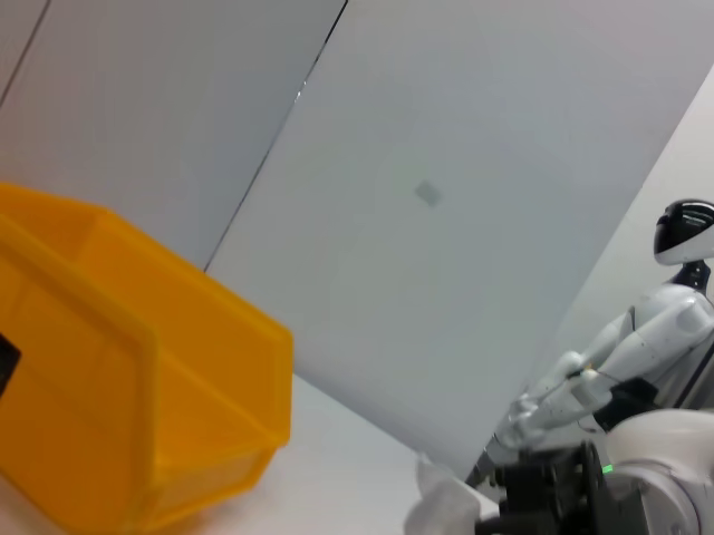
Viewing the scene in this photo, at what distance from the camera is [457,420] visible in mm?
799

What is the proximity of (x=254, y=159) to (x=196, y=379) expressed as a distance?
16.42 inches

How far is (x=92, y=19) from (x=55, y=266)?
0.218 metres

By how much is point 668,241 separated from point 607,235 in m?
1.306

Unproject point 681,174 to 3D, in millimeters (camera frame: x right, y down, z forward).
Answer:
(1150, -335, 2380)

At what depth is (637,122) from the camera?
0.760m

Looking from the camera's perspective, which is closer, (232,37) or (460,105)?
(232,37)

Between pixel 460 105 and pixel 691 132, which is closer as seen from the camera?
pixel 460 105

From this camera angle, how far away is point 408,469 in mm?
701

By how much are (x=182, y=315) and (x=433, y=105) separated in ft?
1.488

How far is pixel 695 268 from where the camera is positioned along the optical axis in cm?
194.2

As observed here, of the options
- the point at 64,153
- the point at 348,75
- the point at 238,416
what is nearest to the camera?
the point at 238,416

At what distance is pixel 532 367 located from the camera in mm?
781

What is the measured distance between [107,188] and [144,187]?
0.052 meters

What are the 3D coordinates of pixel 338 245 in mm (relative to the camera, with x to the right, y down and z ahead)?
(-13, -31, 827)

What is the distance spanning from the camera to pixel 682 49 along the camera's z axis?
0.750m

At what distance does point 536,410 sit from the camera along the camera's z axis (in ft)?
6.204

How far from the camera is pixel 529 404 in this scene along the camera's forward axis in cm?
200.9

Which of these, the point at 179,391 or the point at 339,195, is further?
the point at 339,195

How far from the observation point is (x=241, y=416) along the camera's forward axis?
441 millimetres

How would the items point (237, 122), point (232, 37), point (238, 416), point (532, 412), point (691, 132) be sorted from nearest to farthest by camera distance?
point (238, 416) < point (232, 37) < point (237, 122) < point (532, 412) < point (691, 132)

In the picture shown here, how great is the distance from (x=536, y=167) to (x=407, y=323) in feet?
0.766

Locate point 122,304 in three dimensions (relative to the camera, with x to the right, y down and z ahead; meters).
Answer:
(-0.110, 0.017, 0.332)
